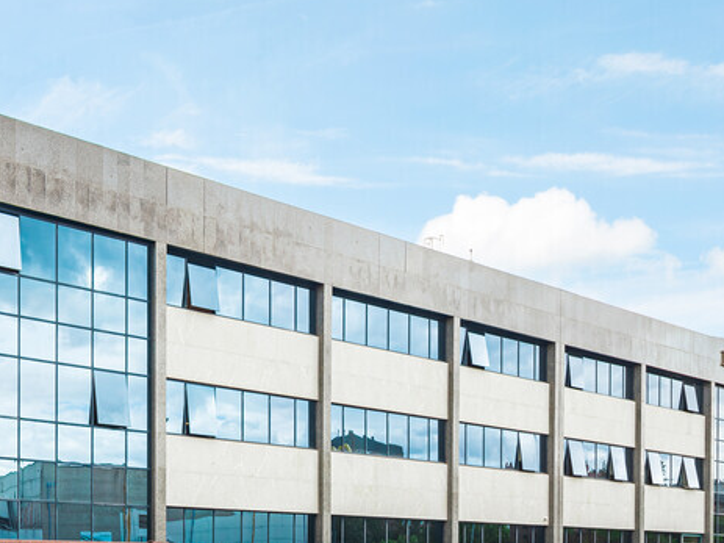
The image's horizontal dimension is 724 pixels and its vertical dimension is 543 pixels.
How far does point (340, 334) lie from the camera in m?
33.4

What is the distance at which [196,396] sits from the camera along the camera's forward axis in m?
29.1

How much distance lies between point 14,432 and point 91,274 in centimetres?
424

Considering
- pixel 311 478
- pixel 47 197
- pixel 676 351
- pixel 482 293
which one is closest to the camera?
pixel 47 197

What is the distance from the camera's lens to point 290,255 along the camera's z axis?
3177 cm

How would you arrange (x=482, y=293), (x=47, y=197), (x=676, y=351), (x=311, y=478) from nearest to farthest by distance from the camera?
1. (x=47, y=197)
2. (x=311, y=478)
3. (x=482, y=293)
4. (x=676, y=351)

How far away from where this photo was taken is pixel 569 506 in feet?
134

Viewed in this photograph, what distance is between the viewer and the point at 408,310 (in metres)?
35.9

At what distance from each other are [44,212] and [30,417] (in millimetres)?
4747

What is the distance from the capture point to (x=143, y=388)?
2797 cm

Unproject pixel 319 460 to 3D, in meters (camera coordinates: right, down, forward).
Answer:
(-1.21, 5.39, 31.80)

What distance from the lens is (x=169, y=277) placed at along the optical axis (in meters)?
29.0

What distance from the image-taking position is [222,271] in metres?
30.4

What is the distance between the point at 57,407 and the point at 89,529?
2.97 metres

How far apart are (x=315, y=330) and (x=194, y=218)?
5.31m

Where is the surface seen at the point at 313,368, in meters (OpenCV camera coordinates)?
(-1.39, 2.79, 32.24)

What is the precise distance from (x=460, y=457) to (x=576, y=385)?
7.69 metres

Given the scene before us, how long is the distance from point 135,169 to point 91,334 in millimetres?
4268

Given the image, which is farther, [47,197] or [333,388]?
[333,388]

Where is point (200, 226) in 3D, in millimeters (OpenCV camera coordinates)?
(-4206, -1173, 29579)

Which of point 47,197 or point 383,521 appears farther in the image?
point 383,521

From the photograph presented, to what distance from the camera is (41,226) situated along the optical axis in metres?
26.7

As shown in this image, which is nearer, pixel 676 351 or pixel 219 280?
pixel 219 280
